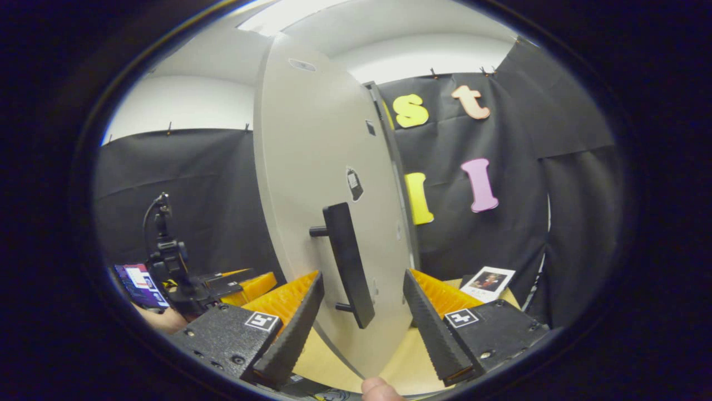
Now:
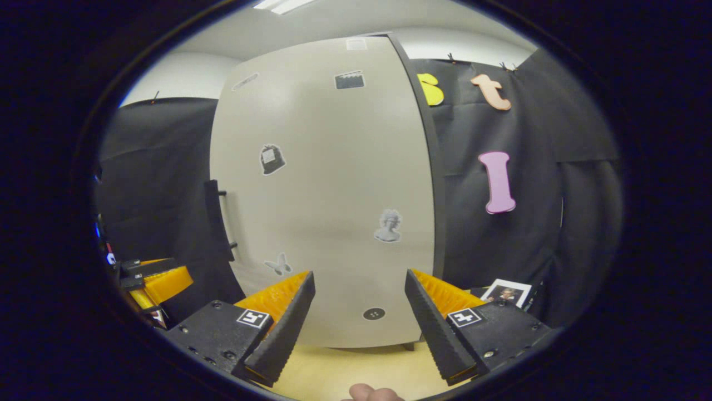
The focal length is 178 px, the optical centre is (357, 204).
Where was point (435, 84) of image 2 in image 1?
[419, 104]
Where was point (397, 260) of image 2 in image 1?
[396, 261]
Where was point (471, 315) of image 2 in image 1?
on the gripper
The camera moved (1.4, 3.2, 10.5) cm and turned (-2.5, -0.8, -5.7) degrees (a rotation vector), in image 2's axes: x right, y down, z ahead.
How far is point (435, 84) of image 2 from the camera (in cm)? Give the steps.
In image 1: (419, 104)
Lens distortion: too large to triangulate
Depth ≈ 56.6 cm
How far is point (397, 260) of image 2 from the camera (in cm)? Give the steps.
In image 1: (396, 261)
Lens distortion: too large to triangulate
Depth ≈ 21.0 cm
